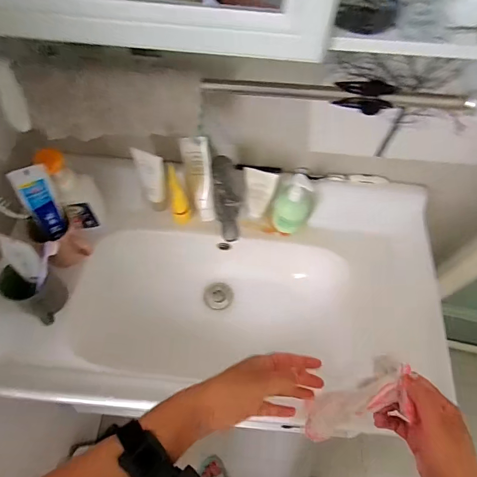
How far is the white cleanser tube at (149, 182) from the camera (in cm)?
71.5
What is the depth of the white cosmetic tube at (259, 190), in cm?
72.4
